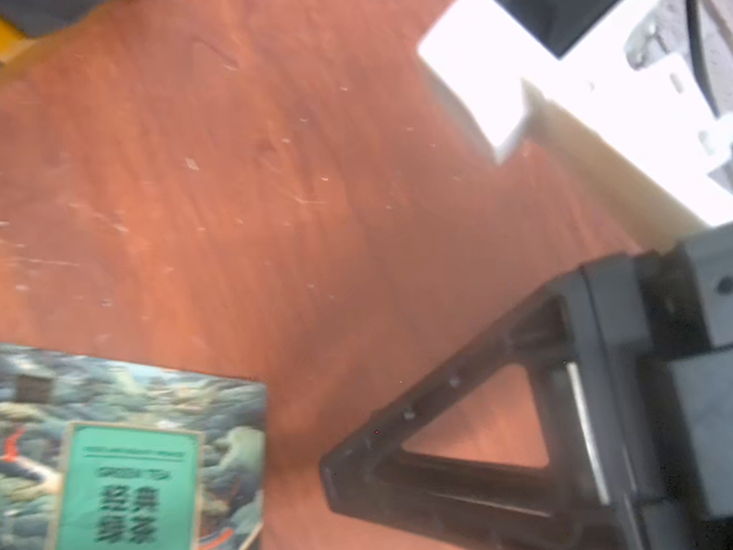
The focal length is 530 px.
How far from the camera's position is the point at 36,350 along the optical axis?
155 mm

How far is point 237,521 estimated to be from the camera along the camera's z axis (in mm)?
161

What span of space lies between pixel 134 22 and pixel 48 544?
0.190 metres

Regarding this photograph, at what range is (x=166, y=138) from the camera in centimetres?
21.5

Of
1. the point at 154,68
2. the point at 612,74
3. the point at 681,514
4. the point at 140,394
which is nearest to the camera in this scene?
the point at 681,514

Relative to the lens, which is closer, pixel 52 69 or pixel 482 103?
pixel 482 103

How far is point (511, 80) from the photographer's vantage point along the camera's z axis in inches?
5.70

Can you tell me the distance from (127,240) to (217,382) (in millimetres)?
56

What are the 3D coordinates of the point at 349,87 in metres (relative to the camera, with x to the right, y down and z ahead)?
(-0.009, -0.087, 0.291)

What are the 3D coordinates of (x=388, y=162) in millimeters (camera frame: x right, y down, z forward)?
(11, -51, 282)

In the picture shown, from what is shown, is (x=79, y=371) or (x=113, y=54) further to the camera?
(x=113, y=54)

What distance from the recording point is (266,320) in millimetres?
202

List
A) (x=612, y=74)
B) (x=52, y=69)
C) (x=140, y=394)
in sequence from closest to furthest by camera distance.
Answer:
(x=612, y=74), (x=140, y=394), (x=52, y=69)

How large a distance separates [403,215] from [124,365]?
0.497ft

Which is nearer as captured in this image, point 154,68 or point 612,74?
point 612,74

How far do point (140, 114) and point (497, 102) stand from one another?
13.9 cm

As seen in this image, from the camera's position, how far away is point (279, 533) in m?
0.167

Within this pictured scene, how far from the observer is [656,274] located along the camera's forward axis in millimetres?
121

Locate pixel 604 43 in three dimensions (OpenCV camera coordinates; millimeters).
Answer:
(59, -52, 144)

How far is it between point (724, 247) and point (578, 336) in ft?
0.103

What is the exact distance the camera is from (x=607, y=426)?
0.377 feet

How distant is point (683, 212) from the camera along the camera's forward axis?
0.125 meters

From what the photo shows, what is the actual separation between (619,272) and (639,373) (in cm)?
2.2
